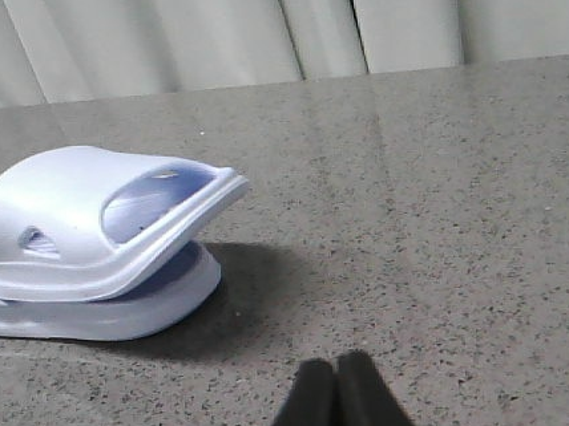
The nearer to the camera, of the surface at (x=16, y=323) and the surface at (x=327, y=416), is the surface at (x=327, y=416).
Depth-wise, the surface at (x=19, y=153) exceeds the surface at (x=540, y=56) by 136 millimeters.
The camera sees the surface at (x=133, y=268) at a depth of 297 millimeters.
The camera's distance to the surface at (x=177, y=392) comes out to 314 millimeters.
